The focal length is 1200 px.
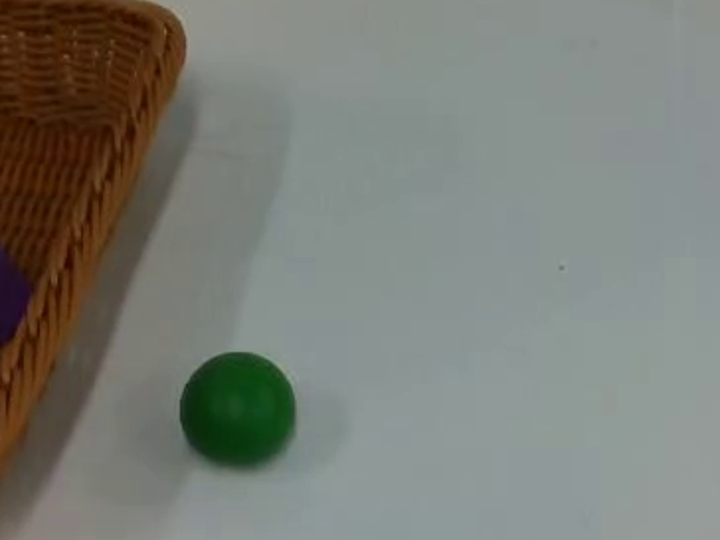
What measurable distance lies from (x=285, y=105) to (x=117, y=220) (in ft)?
0.385

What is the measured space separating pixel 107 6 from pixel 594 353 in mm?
275

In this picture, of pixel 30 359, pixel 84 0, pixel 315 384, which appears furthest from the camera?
pixel 84 0

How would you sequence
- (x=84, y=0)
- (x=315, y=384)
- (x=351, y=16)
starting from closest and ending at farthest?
(x=315, y=384) → (x=84, y=0) → (x=351, y=16)

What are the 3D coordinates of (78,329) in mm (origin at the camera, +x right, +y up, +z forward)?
(-119, -26, 518)

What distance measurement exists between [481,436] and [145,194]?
0.211 m

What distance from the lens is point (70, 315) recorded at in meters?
0.466

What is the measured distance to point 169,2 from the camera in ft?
2.317

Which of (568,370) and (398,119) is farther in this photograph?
(398,119)

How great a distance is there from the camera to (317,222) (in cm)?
57.0

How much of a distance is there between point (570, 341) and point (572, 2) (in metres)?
0.272

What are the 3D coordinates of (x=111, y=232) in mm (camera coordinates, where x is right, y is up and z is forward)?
(-113, 17, 562)

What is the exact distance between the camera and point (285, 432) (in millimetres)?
456

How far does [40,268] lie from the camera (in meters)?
0.539

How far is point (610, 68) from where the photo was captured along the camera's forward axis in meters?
0.664

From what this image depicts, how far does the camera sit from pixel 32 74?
1.980 ft

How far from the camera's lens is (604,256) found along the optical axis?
1.817ft

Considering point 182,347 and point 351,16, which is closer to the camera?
point 182,347

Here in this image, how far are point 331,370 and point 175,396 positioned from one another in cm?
6.5

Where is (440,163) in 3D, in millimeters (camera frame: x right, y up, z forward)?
(40, 53, 602)

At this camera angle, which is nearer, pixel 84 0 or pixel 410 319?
pixel 410 319

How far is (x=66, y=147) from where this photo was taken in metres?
0.602

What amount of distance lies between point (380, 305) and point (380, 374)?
4.1 centimetres
